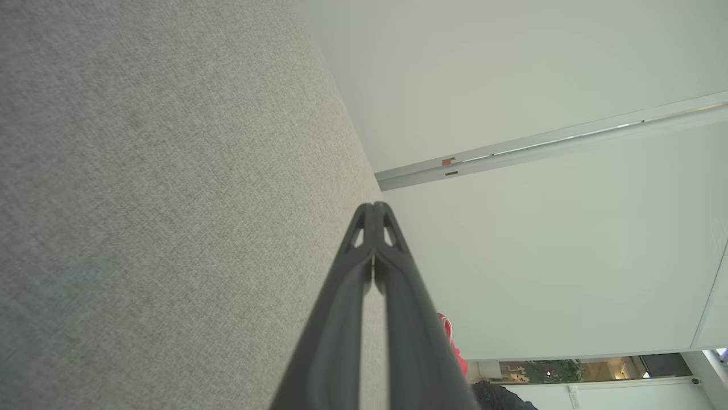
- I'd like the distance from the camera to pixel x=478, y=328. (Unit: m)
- It's about 1.097 metres away.
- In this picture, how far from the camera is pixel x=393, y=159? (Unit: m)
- The depth is 0.807 metres.
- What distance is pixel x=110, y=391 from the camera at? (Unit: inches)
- About 4.7 inches from the camera.
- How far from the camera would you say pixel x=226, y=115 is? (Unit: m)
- Around 0.196 metres.
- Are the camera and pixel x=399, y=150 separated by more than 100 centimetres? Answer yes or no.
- no
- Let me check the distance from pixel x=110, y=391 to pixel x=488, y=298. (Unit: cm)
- Best guess: 109.8 centimetres.
